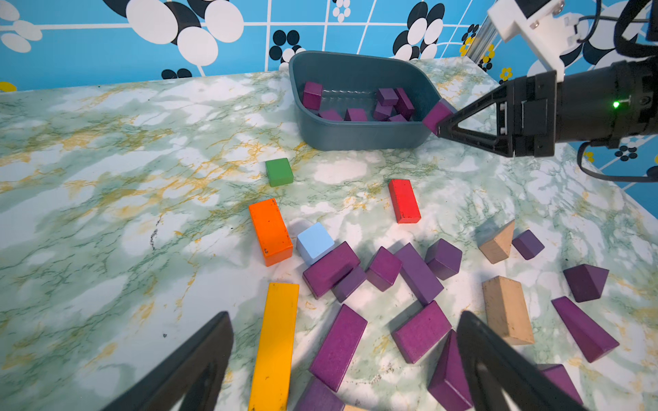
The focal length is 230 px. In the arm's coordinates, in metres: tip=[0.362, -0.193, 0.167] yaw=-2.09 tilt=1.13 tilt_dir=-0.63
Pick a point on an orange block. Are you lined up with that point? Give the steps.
Orange block: at (271, 230)
Where the gripper would land if it went straight down: (304, 354)
Error right in the image ≈ -0.046 m
Error up in the image ≈ 0.098 m
Image right, in the arm's axes = (cos(yaw), sin(yaw)) = (cos(-2.09), sin(-2.09)) = (-0.496, -0.868)
Image up, in the arm's axes = (-sin(yaw), cos(yaw)) = (0.868, -0.496)
Move = error right × image right + error up × image up = -0.046 × (-0.496, -0.868) + 0.098 × (0.868, -0.496) = (0.108, -0.009) m
New position = tip + move = (0.362, -0.193) + (0.108, -0.009) = (0.470, -0.202) m
Length of the move = √(0.108² + (-0.009)²) = 0.108 m
Lined up (within 0.02 m)? 0.108 ≥ 0.02, so no
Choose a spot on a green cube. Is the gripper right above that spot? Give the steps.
Green cube: at (279, 172)
Where the gripper would land if it went straight down: (304, 354)
Error right in the image ≈ -0.051 m
Error up in the image ≈ 0.185 m
Image right, in the arm's axes = (cos(yaw), sin(yaw)) = (cos(-2.09), sin(-2.09)) = (-0.496, -0.868)
Image up, in the arm's axes = (-sin(yaw), cos(yaw)) = (0.868, -0.496)
Move = error right × image right + error up × image up = -0.051 × (-0.496, -0.868) + 0.185 × (0.868, -0.496) = (0.186, -0.047) m
New position = tip + move = (0.362, -0.193) + (0.186, -0.047) = (0.548, -0.240) m
Length of the move = √(0.186² + (-0.047)²) = 0.192 m
Lined up (within 0.02 m)? 0.192 ≥ 0.02, so no
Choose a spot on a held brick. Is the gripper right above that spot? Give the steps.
Held brick: at (437, 114)
Where the gripper would land if it went straight down: (304, 354)
Error right in the image ≈ 0.121 m
Error up in the image ≈ 0.207 m
Image right, in the arm's axes = (cos(yaw), sin(yaw)) = (cos(-2.09), sin(-2.09)) = (-0.496, -0.868)
Image up, in the arm's axes = (-sin(yaw), cos(yaw)) = (0.868, -0.496)
Move = error right × image right + error up × image up = 0.121 × (-0.496, -0.868) + 0.207 × (0.868, -0.496) = (0.120, -0.208) m
New position = tip + move = (0.362, -0.193) + (0.120, -0.208) = (0.482, -0.401) m
Length of the move = √(0.120² + (-0.208)²) = 0.240 m
Lined up (within 0.02 m)? 0.240 ≥ 0.02, so no
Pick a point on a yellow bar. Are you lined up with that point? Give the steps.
Yellow bar: at (276, 348)
Where the gripper would land if it went straight down: (304, 354)
Error right in the image ≈ -0.027 m
Error up in the image ≈ 0.003 m
Image right, in the arm's axes = (cos(yaw), sin(yaw)) = (cos(-2.09), sin(-2.09)) = (-0.496, -0.868)
Image up, in the arm's axes = (-sin(yaw), cos(yaw)) = (0.868, -0.496)
Move = error right × image right + error up × image up = -0.027 × (-0.496, -0.868) + 0.003 × (0.868, -0.496) = (0.016, 0.022) m
New position = tip + move = (0.362, -0.193) + (0.016, 0.022) = (0.378, -0.171) m
Length of the move = √(0.016² + 0.022²) = 0.027 m
Lined up (within 0.02 m)? 0.027 ≥ 0.02, so no
